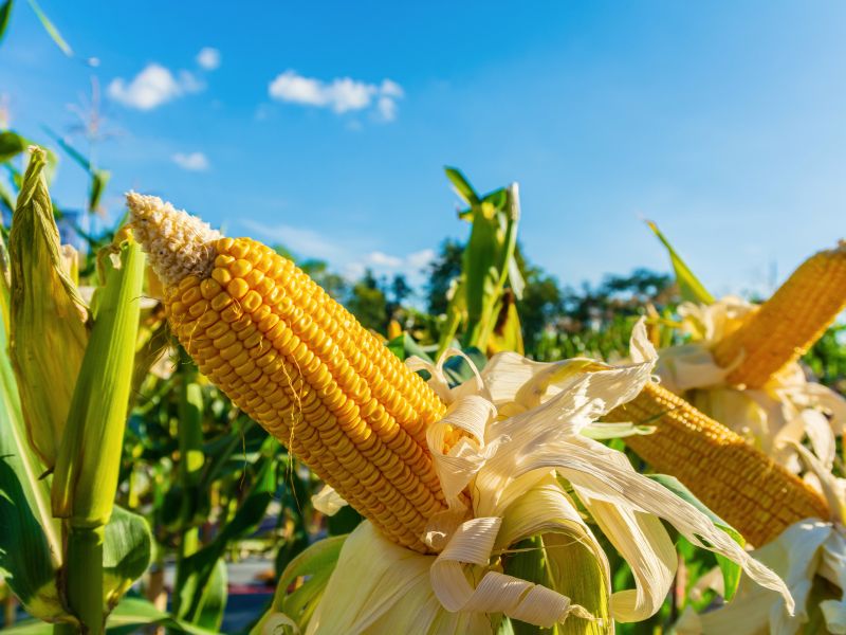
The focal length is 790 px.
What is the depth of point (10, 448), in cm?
37.6
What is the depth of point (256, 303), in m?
0.285
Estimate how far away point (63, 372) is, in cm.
35.7
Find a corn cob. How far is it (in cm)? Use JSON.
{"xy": [298, 367], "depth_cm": 29.9}
